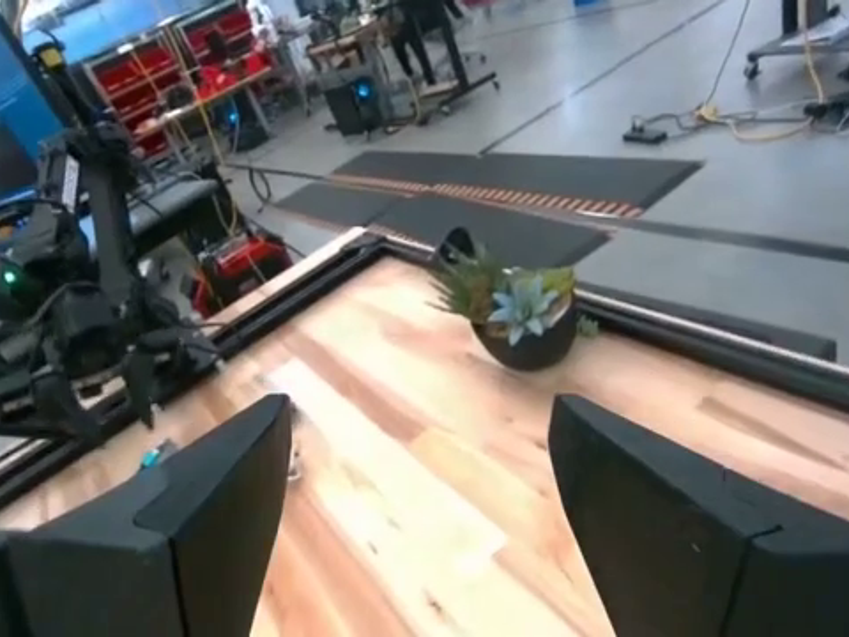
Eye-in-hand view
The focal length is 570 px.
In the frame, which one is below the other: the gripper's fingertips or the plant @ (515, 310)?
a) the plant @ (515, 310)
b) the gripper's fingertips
b
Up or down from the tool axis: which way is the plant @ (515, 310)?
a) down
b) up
a
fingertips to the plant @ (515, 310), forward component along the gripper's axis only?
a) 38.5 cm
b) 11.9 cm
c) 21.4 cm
a
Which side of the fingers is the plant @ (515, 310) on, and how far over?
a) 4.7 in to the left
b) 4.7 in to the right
b
